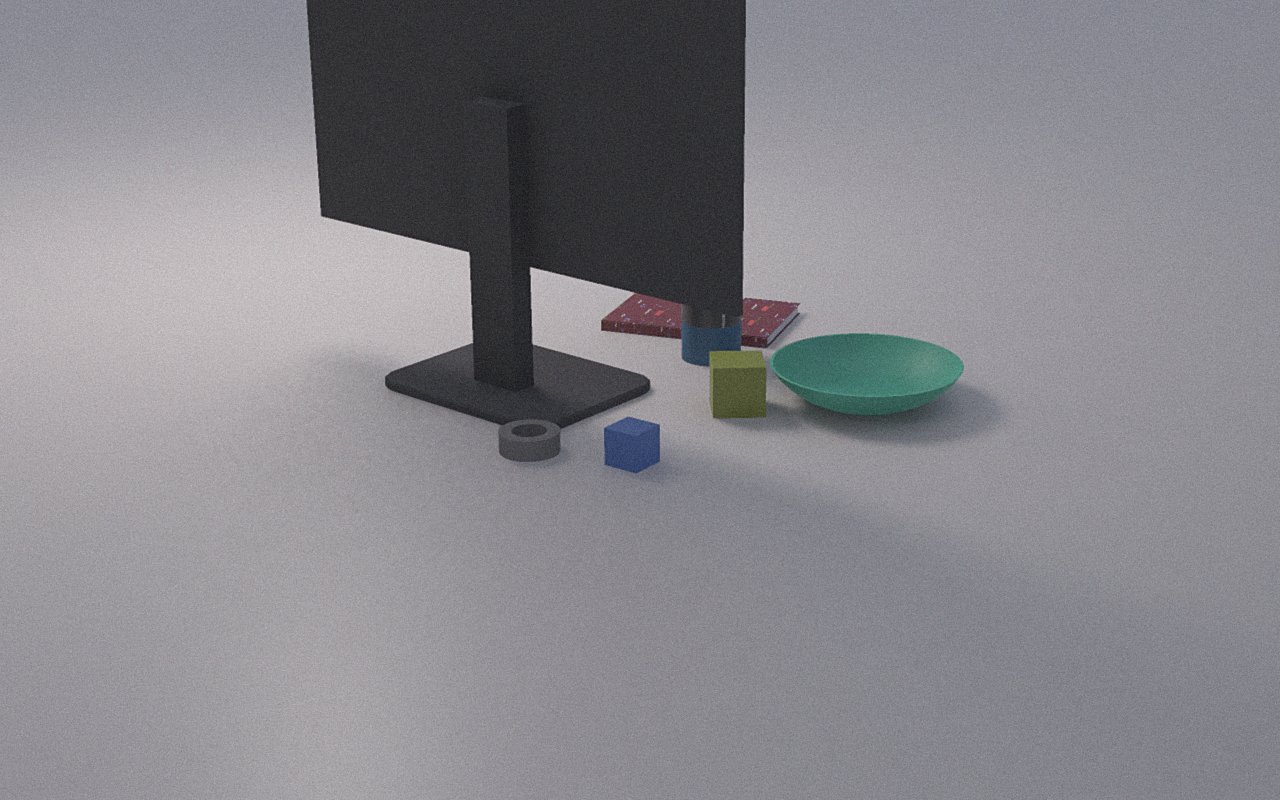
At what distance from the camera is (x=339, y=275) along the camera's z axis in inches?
87.92

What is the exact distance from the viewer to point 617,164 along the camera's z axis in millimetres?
1706

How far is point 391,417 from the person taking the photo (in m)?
1.800

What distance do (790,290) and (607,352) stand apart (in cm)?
28.9

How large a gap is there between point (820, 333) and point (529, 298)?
35.5 cm

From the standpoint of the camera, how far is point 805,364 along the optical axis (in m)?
1.875

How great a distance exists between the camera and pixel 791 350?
1.873 m

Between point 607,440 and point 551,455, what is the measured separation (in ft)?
0.187

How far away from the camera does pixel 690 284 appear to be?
168.8 cm

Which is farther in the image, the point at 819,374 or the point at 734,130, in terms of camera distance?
the point at 819,374

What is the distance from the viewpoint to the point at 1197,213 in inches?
96.78

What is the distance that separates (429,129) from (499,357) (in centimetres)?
22.8

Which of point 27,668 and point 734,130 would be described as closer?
point 27,668

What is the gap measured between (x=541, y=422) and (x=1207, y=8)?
2.690 metres

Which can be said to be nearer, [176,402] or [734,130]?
[734,130]

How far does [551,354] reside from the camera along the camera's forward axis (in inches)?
76.14

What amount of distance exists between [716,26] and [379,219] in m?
0.485

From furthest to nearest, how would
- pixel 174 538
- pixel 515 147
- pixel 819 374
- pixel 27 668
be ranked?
pixel 819 374 → pixel 515 147 → pixel 174 538 → pixel 27 668

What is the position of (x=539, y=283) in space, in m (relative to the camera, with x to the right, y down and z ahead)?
(-0.114, -0.132, 2.197)

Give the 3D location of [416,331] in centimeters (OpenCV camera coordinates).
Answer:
(-23.4, -7.2, 203.8)

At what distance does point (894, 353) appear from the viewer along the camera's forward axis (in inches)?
74.44

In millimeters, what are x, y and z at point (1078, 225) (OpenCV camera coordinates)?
(543, -216, 2409)

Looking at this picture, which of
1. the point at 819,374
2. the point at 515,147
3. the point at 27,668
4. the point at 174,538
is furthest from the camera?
the point at 819,374
